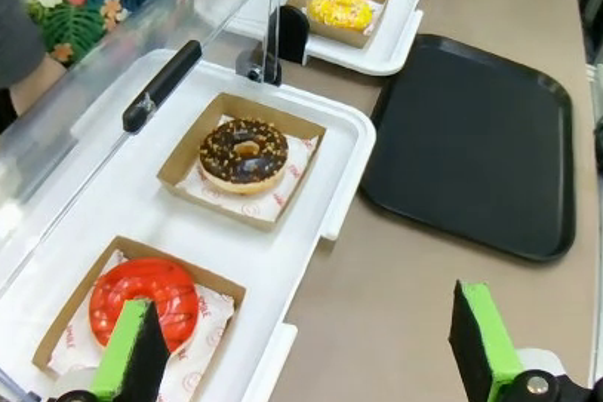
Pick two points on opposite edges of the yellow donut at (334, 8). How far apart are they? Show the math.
True size ≈ 8.6 cm
Edge pixels: (312, 1), (371, 16)
Size in the image = √((371 − 312)² + (16 − 1)²) = 61 px
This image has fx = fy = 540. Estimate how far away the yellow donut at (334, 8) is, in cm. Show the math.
Depth = focal length × true size / size in the image = 540 × 8.6 / 61 = 76.1 cm
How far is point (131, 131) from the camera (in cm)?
34.0
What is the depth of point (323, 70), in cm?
70.0
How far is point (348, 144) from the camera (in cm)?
60.1
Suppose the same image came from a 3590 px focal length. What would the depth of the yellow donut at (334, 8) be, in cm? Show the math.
Depth = focal length × true size / size in the image = 3590 × 8.6 / 61 = 506.1 cm
